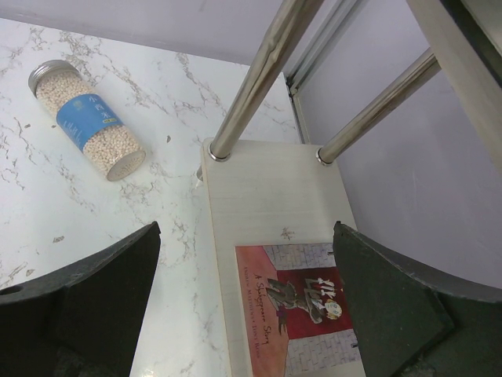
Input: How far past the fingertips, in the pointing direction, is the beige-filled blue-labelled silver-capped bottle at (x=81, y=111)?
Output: Approximately 0.21 meters.
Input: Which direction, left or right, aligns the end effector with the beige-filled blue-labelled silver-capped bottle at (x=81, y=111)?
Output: My answer: left.
